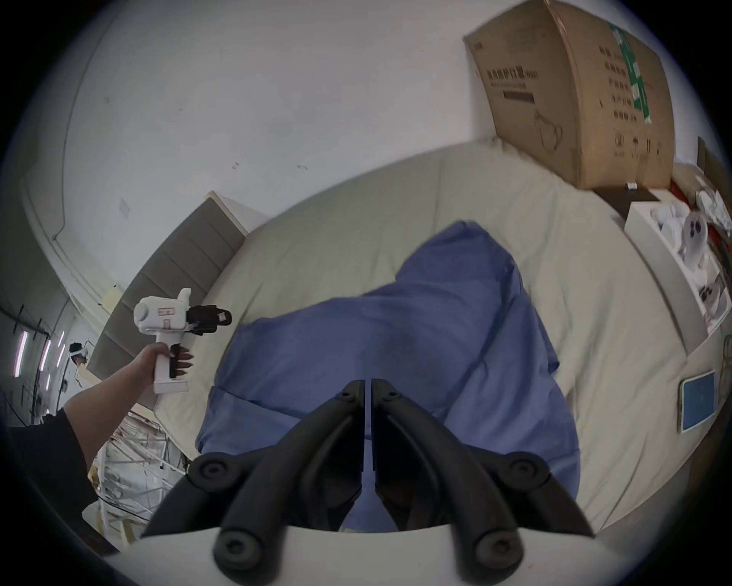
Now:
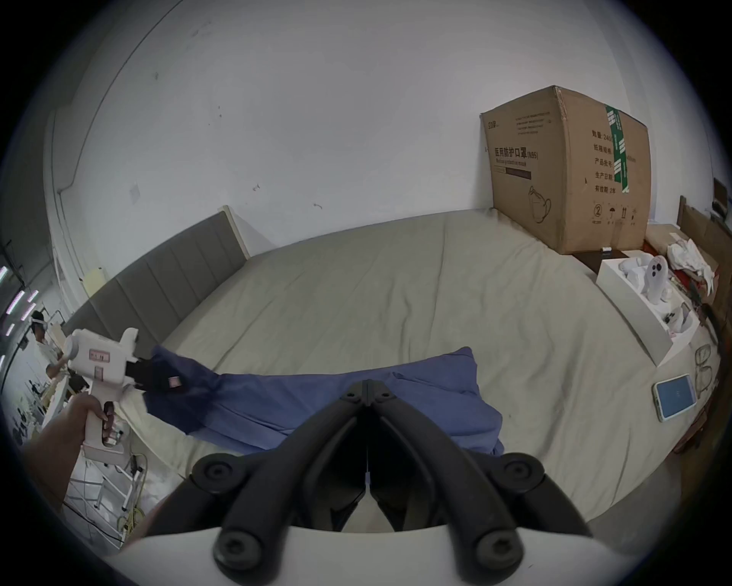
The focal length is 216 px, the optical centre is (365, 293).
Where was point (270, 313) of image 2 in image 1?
[264, 296]
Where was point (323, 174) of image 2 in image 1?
[300, 133]
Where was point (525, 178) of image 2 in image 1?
[527, 101]
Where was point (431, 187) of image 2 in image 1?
[421, 122]
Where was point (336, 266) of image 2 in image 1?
[325, 230]
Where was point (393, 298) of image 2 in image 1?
[381, 263]
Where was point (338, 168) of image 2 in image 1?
[314, 123]
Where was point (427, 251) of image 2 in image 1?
[421, 198]
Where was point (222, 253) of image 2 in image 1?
[218, 238]
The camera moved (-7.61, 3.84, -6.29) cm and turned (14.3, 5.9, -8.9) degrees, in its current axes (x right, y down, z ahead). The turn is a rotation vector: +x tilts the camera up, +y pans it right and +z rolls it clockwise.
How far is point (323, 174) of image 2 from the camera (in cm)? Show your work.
Same point in image 1: (300, 133)
Lens distortion: too large to triangulate
Estimated depth ~ 100.3 cm
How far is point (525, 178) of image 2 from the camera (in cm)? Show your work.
Same point in image 1: (527, 101)
Lens distortion: too large to triangulate
Estimated depth ~ 57.8 cm
